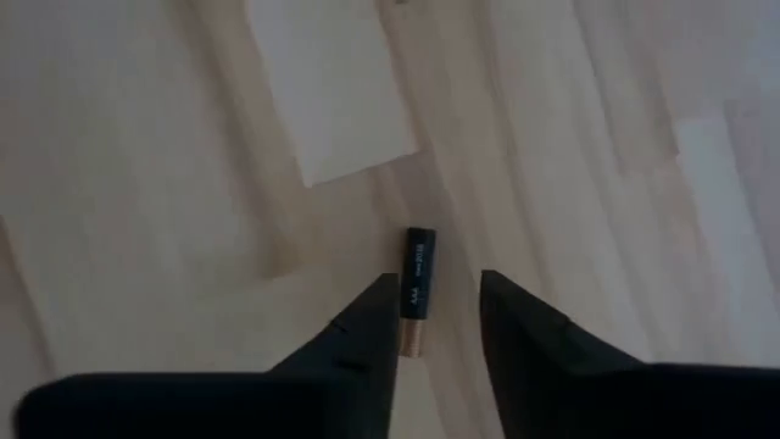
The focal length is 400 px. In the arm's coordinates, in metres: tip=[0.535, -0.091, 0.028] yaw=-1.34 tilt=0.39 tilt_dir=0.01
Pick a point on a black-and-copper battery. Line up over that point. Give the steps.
Black-and-copper battery: at (421, 237)
Where the gripper would land: (418, 277)
Offset right in the picture: about 0.001 m
Offset up in the picture: about 0.013 m
Picture right, in the arm's axes = (cos(yaw), sin(yaw)) = (cos(-1.34), sin(-1.34)) = (0.229, -0.973)
Picture up, in the arm's axes = (-sin(yaw), cos(yaw)) = (0.973, 0.229)
Move = offset right * picture right + offset up * picture up = 0.001 * (0.229, -0.973) + 0.013 * (0.973, 0.229) = (0.013, 0.002) m
New position = tip + move = (0.535, -0.091) + (0.013, 0.002) = (0.548, -0.089) m
Distance to move = sqrt(0.013^2 + 0.002^2) = 0.013 m
Lined up before the move (within 0.02 m)? 0.013 < 0.02, so yes
